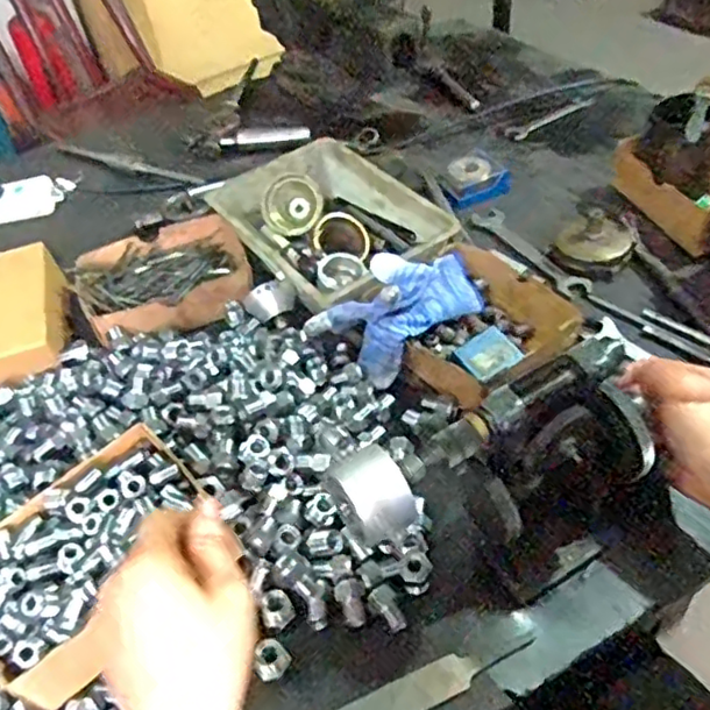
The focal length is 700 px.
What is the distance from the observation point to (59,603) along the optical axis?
42.3 centimetres

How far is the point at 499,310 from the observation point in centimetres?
67.3

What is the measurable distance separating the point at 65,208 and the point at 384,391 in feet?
1.830

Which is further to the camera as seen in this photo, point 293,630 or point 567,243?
point 567,243

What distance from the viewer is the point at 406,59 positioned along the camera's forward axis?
3.391 ft

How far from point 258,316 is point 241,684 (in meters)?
0.439

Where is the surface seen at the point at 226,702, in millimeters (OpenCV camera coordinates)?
(-55, 149, 299)

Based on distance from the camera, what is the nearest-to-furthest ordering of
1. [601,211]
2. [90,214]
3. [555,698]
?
[555,698] → [601,211] → [90,214]

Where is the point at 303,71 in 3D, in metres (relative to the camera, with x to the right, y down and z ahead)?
(-0.079, -0.432, 1.061)

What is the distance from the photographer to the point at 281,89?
1.077 metres

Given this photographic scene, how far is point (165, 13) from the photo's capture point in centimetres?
201.9

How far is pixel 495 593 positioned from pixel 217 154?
0.714 metres

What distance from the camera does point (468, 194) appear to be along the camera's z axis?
81.9 cm

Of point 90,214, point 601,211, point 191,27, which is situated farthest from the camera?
point 191,27

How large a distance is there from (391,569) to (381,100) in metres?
0.767

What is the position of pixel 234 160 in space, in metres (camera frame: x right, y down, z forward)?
(-0.166, -0.268, 0.957)

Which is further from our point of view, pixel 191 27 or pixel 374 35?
pixel 191 27

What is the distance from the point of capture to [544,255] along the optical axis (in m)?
0.746

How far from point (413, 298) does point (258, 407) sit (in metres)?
0.173

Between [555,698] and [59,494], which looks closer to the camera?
[59,494]

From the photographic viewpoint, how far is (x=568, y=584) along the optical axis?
1.602 feet

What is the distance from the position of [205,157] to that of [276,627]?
68.7 cm

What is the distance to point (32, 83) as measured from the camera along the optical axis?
1875 mm
